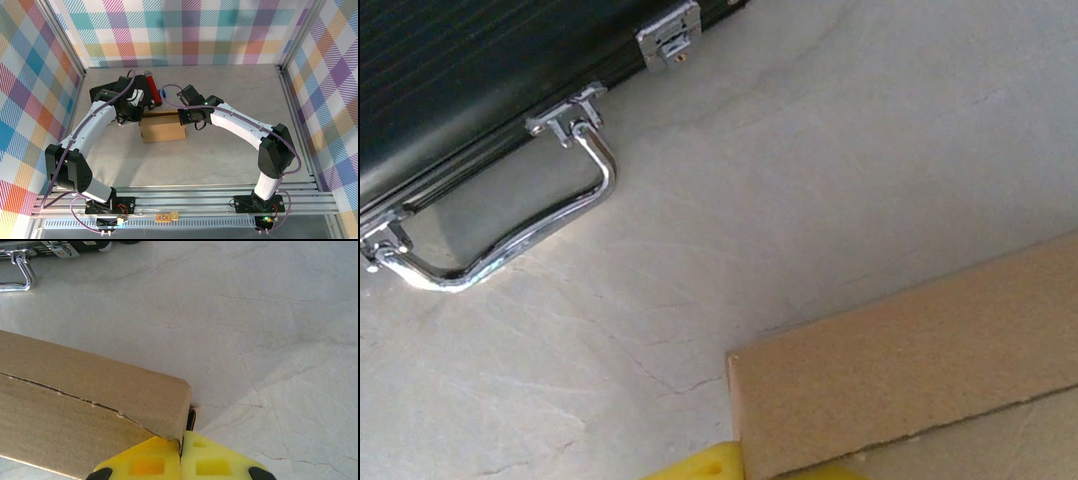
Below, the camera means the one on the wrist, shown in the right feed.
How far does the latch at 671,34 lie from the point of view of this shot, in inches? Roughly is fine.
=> 8 in
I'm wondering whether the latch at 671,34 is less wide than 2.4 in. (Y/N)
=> Y
